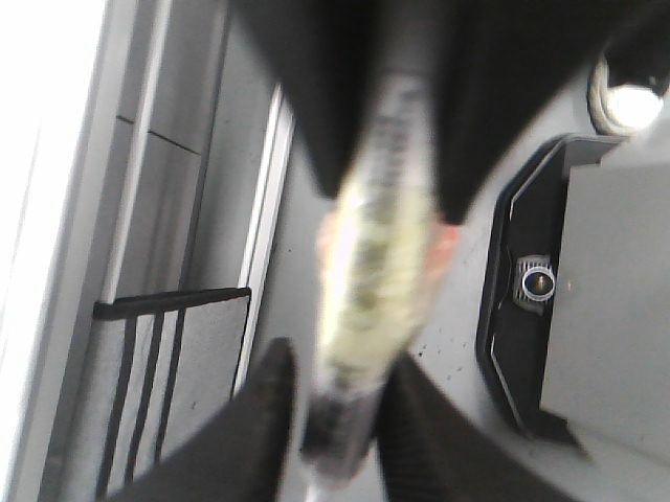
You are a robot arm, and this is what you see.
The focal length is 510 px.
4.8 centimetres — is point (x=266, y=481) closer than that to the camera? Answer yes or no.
no

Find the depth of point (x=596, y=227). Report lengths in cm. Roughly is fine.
71

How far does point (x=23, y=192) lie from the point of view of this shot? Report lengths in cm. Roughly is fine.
24

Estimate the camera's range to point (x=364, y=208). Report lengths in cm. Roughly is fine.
7

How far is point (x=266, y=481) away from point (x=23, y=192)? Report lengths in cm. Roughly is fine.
22

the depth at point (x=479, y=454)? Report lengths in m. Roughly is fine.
0.07

